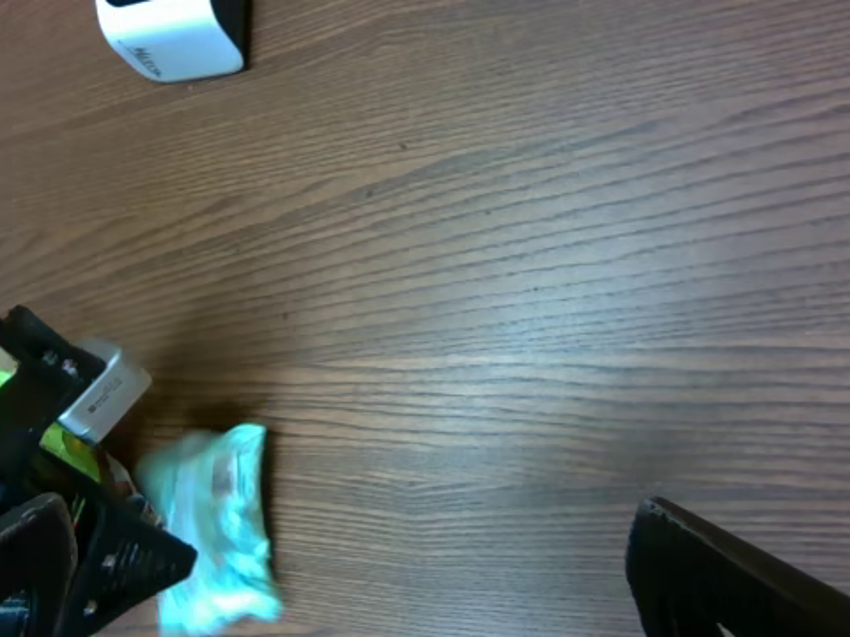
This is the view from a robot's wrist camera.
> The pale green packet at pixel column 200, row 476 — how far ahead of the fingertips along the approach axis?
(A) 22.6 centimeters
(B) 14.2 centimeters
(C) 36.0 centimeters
A
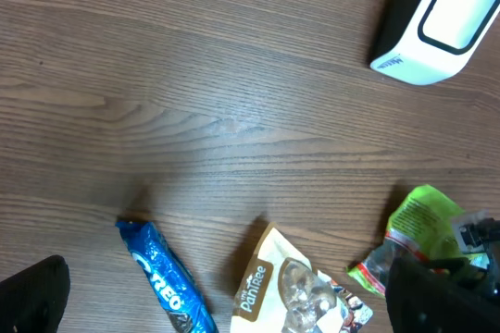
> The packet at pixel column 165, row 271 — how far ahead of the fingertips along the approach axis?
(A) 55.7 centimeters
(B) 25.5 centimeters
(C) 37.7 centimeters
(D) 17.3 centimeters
D
